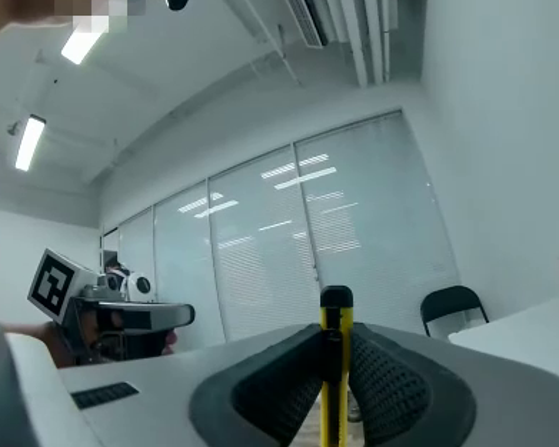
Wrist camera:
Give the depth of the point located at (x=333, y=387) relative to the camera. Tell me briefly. Around 9 centimetres.
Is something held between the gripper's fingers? Yes, the gripper's fingers are holding something.
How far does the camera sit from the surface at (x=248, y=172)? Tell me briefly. Looks like 230 centimetres.
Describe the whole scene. A gripper's dark, textured fingers hold a slim yellow and black object upright over a pale surface in a white-walled room. On the left, a hand holds another device with a square black-and-white marker on it. Behind are tall glass panels with blinds, and bright lights hang from the ceiling.
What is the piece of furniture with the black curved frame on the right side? It is a chair.
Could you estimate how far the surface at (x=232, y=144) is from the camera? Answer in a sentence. I'd say 245 centimetres.
